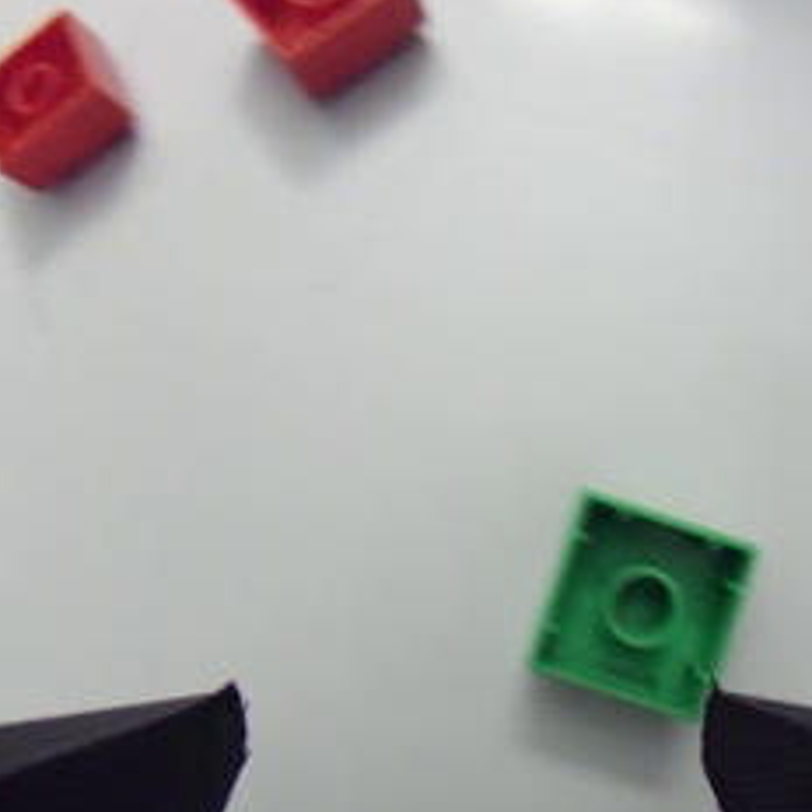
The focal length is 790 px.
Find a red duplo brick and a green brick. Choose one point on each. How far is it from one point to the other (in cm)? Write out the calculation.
Red duplo brick: at (50, 92), depth ≈ 14.7 cm
Green brick: at (649, 593), depth ≈ 14.7 cm
Difference across the image ≈ 17.2 cm
Depth difference = 14.7 − 14.7 = 0.0 cm
Total distance = √(difference across the image² + depth difference²) = √(17.2² + 0.0²) = 17.2 cm
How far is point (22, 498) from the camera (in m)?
0.17
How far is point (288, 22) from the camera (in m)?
0.14
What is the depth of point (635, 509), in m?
0.14
